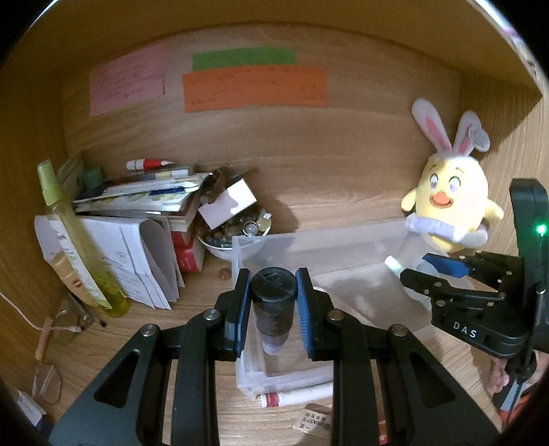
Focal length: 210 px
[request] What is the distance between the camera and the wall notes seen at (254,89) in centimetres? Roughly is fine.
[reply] Roughly 25 cm from the viewpoint.
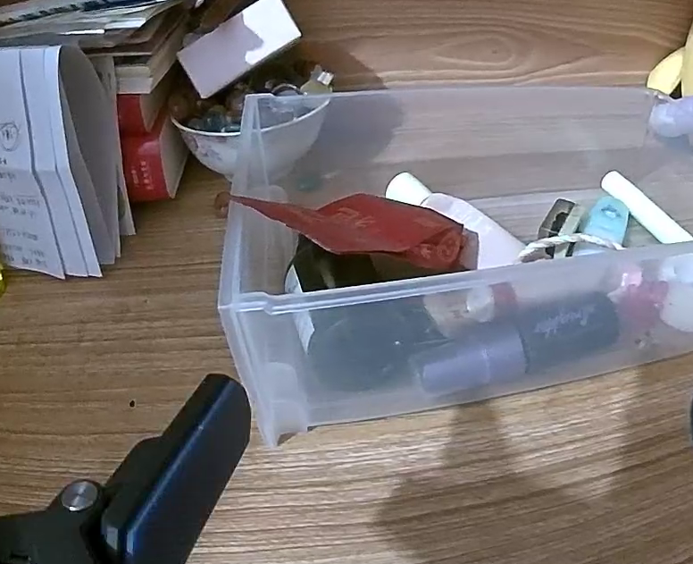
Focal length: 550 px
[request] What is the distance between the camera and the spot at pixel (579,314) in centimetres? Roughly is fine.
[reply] Roughly 19 cm from the viewpoint.
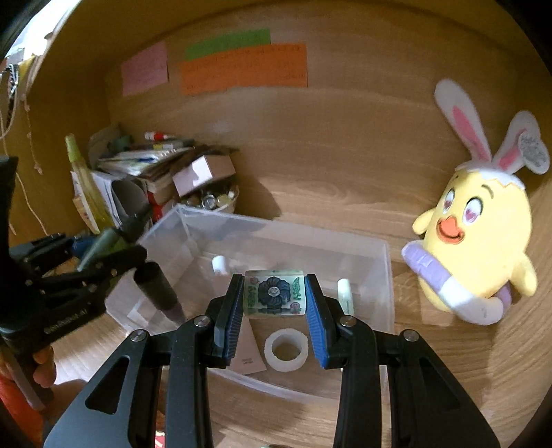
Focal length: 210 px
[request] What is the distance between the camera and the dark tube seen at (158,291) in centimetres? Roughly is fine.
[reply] Roughly 15 cm from the viewpoint.
